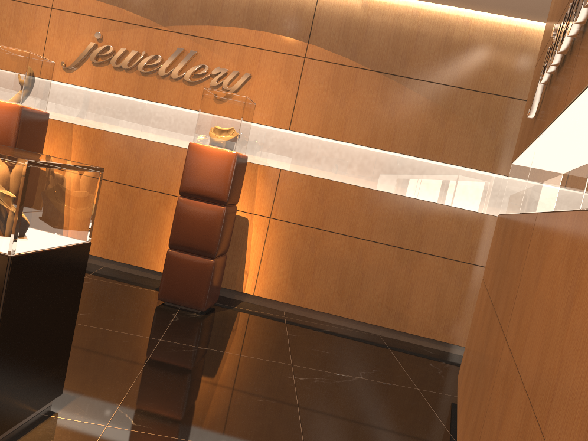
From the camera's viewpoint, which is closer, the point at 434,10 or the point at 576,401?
the point at 576,401

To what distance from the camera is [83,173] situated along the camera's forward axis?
2.40 m

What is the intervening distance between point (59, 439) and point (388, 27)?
4.50 meters

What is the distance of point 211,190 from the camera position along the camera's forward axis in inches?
183

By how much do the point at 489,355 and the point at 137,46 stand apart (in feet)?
15.4

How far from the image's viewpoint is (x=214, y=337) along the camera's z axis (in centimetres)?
420

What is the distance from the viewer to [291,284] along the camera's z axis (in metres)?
5.42

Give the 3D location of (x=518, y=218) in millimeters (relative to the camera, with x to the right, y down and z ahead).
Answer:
(1144, -12, 2667)

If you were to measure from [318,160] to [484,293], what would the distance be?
2350 millimetres

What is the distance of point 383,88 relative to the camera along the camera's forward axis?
521cm

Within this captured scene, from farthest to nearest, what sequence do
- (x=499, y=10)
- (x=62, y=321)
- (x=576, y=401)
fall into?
1. (x=499, y=10)
2. (x=62, y=321)
3. (x=576, y=401)

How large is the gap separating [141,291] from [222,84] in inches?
88.4

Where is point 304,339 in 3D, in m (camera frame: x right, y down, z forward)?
(0.10, 1.06, 4.67)

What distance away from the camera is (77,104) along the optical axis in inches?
222

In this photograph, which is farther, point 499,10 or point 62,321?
point 499,10

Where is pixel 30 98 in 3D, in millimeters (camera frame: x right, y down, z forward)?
(-2503, -1157, 4997)

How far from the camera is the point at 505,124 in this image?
509 cm

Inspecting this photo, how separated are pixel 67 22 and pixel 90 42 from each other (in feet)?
1.19

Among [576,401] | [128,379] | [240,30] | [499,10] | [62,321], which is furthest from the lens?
[240,30]

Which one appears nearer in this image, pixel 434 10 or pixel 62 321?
pixel 62 321

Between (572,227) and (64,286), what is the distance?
2114 millimetres

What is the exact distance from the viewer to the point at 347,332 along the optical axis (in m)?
5.24

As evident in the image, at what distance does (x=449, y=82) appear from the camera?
5.13 metres
